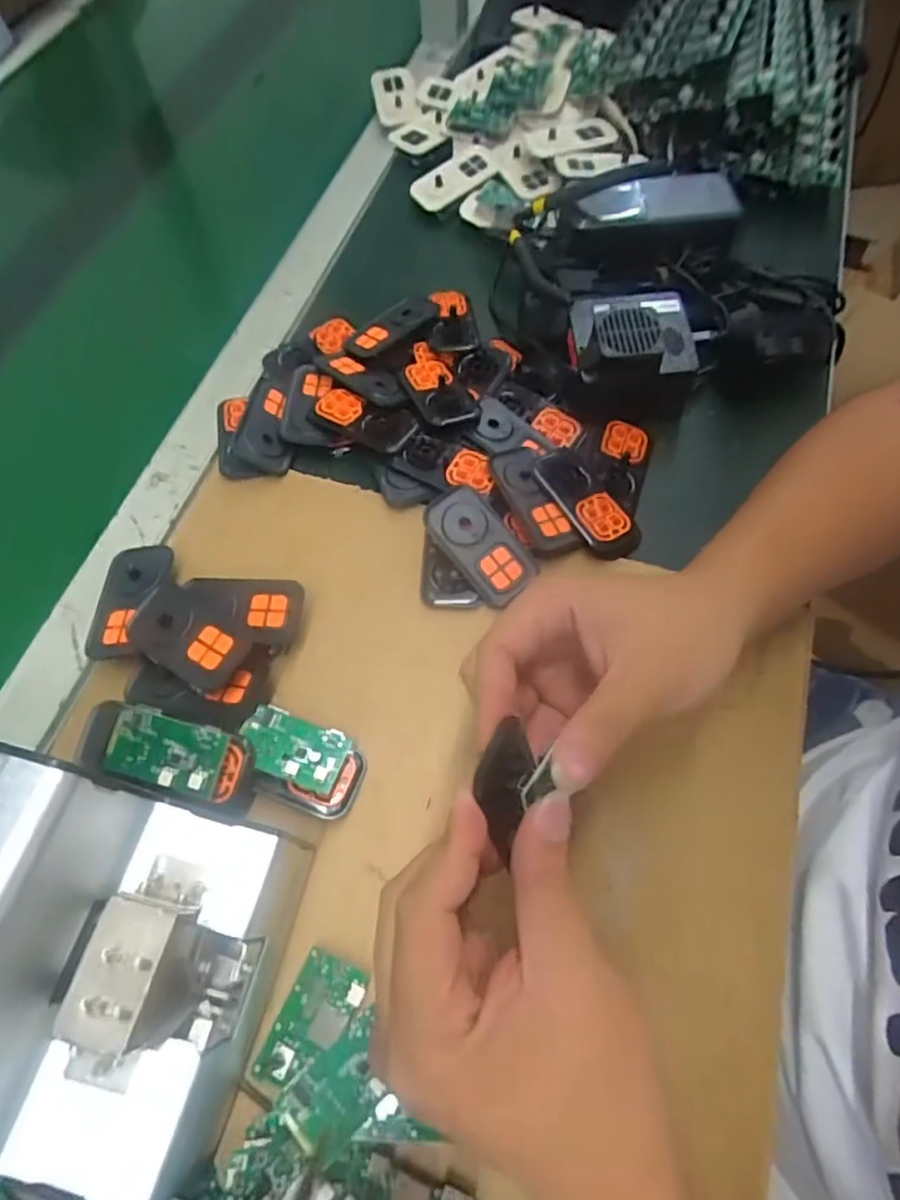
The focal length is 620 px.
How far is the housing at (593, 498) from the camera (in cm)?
39.3
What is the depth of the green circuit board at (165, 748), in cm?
30.0
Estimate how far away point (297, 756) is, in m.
0.32
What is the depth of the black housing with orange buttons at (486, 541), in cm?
37.5
